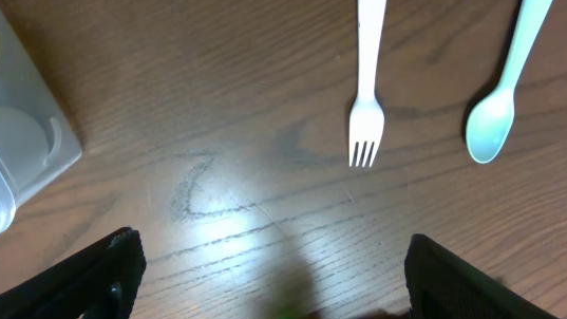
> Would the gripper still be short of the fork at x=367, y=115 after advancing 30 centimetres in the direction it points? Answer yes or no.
No
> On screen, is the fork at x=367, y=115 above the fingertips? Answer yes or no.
Yes
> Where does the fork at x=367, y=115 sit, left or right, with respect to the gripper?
Right
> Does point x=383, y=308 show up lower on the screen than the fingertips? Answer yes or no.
Yes
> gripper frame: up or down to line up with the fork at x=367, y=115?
Down
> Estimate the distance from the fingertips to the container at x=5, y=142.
Around 6.9 inches
